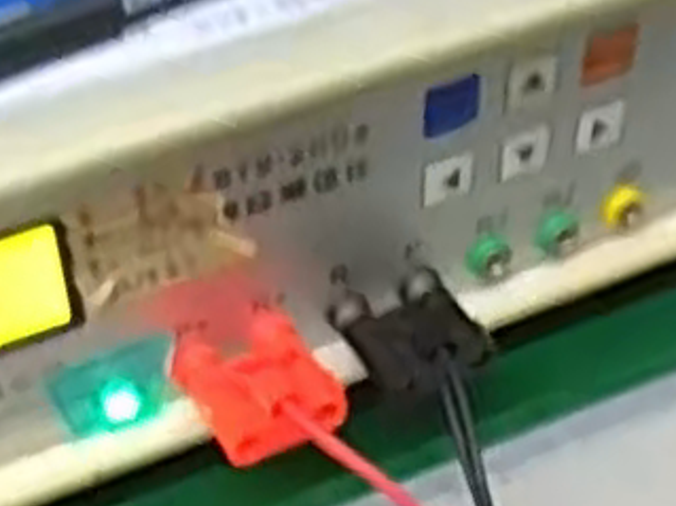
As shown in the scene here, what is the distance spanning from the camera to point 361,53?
0.978ft

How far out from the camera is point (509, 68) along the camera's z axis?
321 mm

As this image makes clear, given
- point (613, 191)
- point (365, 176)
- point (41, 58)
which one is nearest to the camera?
point (41, 58)

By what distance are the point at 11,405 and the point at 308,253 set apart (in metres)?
0.072

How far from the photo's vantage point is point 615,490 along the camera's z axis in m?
0.339

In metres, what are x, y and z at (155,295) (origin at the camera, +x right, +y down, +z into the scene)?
(-0.038, 0.009, 0.312)

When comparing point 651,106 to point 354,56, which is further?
point 651,106

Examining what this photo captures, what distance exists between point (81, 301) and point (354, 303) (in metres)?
0.068

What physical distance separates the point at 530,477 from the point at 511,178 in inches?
2.68

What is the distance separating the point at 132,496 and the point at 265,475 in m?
0.032

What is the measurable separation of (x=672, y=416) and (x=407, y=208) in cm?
8.5

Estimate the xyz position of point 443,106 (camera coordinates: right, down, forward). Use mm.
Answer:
(22, -31, 320)

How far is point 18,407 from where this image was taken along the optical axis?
31.4 centimetres

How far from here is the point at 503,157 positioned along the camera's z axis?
1.104 ft

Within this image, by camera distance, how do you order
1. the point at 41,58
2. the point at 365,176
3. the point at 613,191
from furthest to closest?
the point at 613,191, the point at 365,176, the point at 41,58

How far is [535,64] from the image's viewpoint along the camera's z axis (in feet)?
1.060

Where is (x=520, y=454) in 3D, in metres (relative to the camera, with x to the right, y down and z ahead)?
(0.042, 0.047, 0.346)

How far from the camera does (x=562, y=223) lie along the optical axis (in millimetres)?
358

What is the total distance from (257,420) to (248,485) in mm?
41

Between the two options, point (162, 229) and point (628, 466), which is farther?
point (628, 466)

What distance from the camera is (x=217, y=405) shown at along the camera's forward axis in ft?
1.048

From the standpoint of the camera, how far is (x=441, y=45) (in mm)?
302
